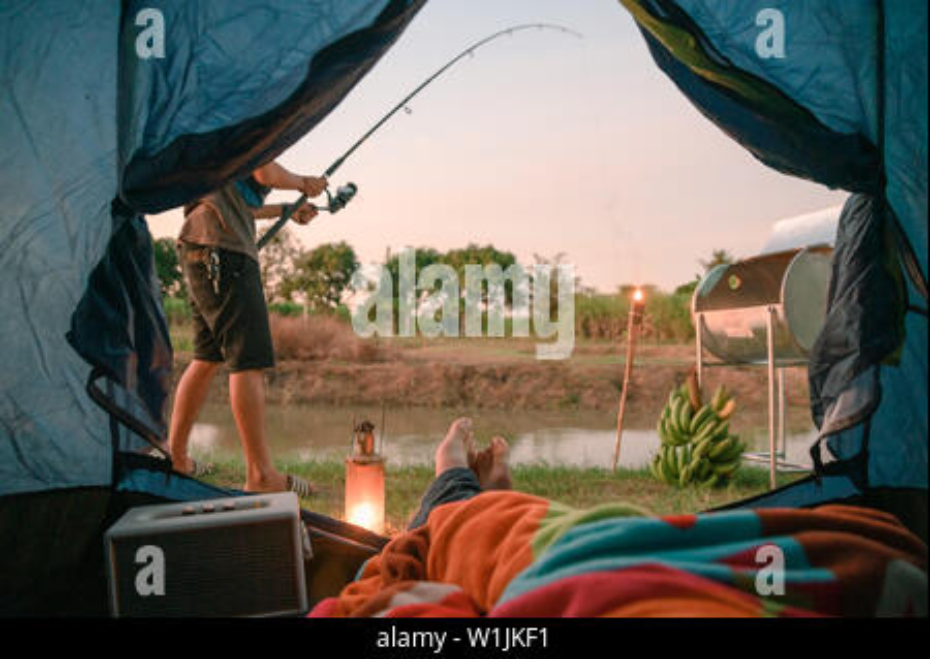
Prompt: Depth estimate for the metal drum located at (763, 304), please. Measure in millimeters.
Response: 3289

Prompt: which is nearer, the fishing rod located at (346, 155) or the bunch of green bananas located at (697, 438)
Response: fishing rod

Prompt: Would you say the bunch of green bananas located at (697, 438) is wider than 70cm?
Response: No.

